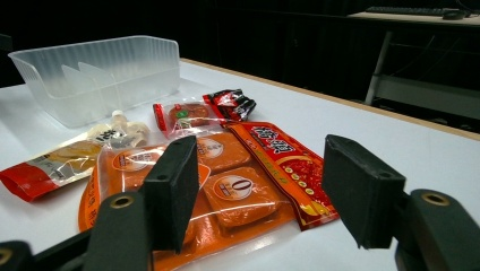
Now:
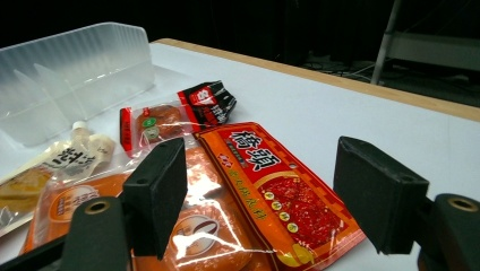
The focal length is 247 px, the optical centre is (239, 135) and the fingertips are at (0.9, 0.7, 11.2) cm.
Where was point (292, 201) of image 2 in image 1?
[307, 174]
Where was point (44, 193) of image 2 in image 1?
[102, 153]
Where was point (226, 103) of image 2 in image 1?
[247, 106]
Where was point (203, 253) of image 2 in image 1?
[242, 199]
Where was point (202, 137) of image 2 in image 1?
[229, 126]
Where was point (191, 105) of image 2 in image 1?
[216, 105]
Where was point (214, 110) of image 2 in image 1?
[236, 110]
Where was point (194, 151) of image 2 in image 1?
[224, 135]
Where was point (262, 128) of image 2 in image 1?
[276, 126]
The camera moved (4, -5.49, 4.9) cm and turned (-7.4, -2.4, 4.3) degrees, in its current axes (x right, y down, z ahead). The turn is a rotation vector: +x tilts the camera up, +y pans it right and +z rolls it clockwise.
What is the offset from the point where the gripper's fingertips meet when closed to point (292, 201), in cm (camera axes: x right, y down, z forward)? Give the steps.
Match in image 1: (307, 174)
Lens distortion: small
Corrected for the turn = (307, 174) rotated by (7.4, 2.4, -4.3) degrees = (319, 137)
Shift in y = 137 - 201 = -64 px
Pixels from centre = 137 - 135 = 2 px
Depth = (focal length * move down - pixels from centre * move ahead) / shift = (247 * (-5.49) - 2 * 4.9) / (-64) = (-1356.03 - 9.8) / (-64) = -1365.83 / (-64) = 21.3 cm
Right of the camera = (x - centre x) * depth / focal length = (292 - 239) * 21.3 / 247 = 4.6 cm
Down from the camera = (y - centre y) * depth / focal length = (201 - 135) * 21.3 / 247 = 5.7 cm
From the fingertips = (right, down, depth) - fingertips = (4.6, 5.7, 21.3) - (0.9, 0.7, 11.2) = (3.7, 5.0, 10.1) cm
Is that point where the fingertips would close? no
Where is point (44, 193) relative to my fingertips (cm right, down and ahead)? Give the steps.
Match in image 1: (102, 153)
Lens distortion: small
Corrected for the turn = (102, 153) rotated by (7.4, 2.4, -4.3) degrees = (116, 131)
Shift in x = 116 - 44 = 72 px
Pixels from centre = 116 - 239 = -123 px
Depth = (focal length * move right - pixels from centre * move ahead) / shift = (247 * 4 - (-123) * 4.9) / 72 = (988 - (-602.7)) / 72 = 1590.7 / 72 = 22.1 cm
Right of the camera ~ -17.6 cm
Down from the camera ~ 5.3 cm
From the fingertips = (right, down, depth) - fingertips = (-17.6, 5.3, 22.1) - (0.9, 0.7, 11.2) = (-18.5, 4.6, 10.9) cm
Is that point where the fingertips would close? no
